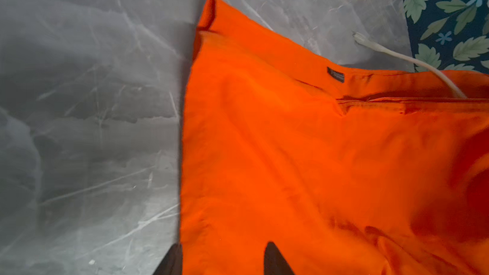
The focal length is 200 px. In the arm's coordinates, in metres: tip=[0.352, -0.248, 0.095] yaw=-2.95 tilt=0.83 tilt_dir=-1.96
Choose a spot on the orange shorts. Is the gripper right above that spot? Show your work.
Orange shorts: pixel (307, 176)
Spot straight below the gripper: (171, 225)
Offset right in the picture: about 0.154 m
Offset up in the picture: about 0.038 m
Picture right, in the arm's axes = (cos(yaw), sin(yaw)) = (cos(-2.95), sin(-2.95)) = (-0.982, -0.190)
Picture up, in the arm's axes = (-sin(yaw), cos(yaw)) = (0.190, -0.982)
Move = offset right * picture right + offset up * picture up = 0.154 * (-0.982, -0.190) + 0.038 * (0.190, -0.982) = (-0.144, -0.067) m
New position = tip + move = (0.352, -0.248) + (-0.144, -0.067) = (0.208, -0.315) m
Distance to move = sqrt((-0.144)^2 + (-0.067)^2) = 0.159 m
Lined up (within 0.02 m)? 0.159 >= 0.02, so no
